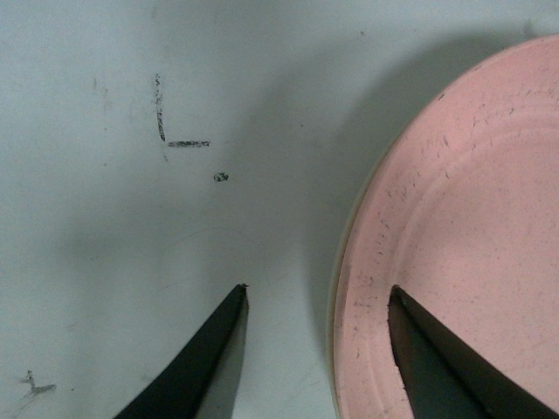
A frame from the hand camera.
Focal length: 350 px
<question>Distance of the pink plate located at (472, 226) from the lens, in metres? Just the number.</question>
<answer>0.160</answer>
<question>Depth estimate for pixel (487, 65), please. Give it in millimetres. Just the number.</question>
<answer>133</answer>
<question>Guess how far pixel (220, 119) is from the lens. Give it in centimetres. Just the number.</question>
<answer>15.5</answer>
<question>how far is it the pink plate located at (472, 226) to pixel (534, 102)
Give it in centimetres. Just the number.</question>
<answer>6.3</answer>
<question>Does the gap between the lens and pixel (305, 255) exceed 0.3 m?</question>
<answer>no</answer>
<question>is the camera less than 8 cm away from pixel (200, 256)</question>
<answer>no</answer>
